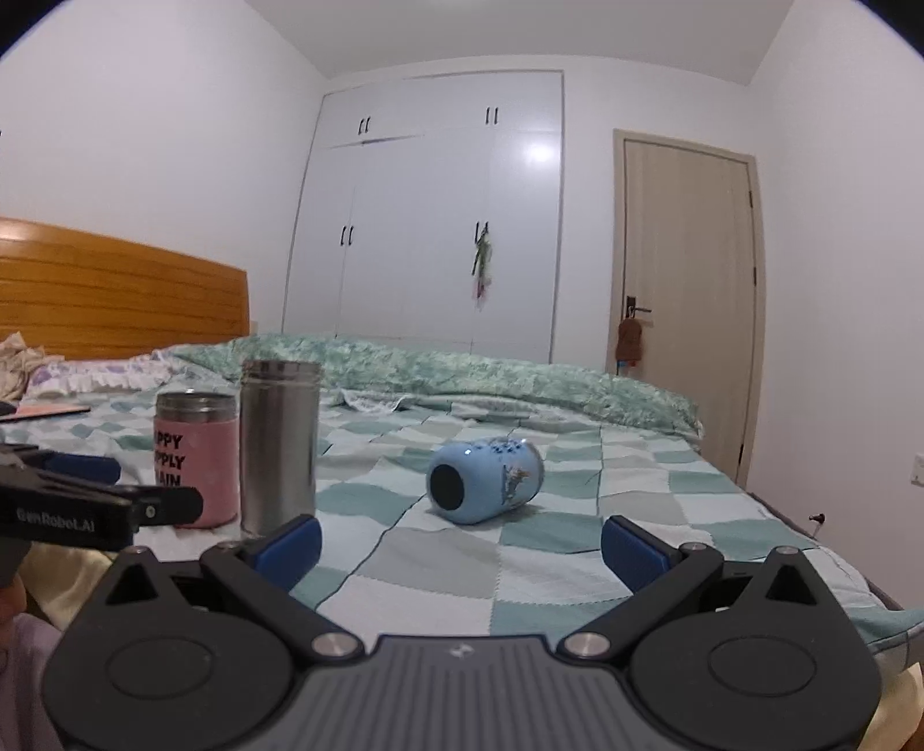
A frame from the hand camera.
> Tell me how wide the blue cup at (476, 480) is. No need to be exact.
76 mm
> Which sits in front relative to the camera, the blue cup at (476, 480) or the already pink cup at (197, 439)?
The already pink cup
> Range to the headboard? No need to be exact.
1245 mm
